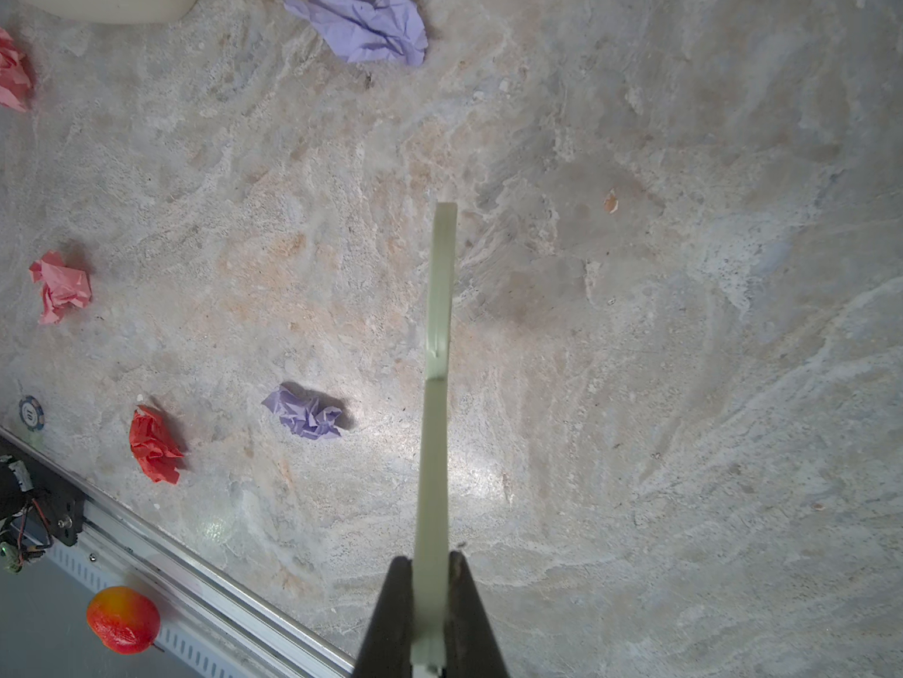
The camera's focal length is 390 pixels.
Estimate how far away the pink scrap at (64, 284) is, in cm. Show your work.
Real span ≈ 4.4 cm
Endpoints: (42, 289), (88, 280)
Span in pixels = √((88 − 42)² + (289 − 280)²) = 47 px
Depth = focal length × real span / span in pixels = 390 × 4.4 / 47 = 36.5 cm
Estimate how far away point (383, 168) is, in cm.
27.6
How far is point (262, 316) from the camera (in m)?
0.33
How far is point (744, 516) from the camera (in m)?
0.24
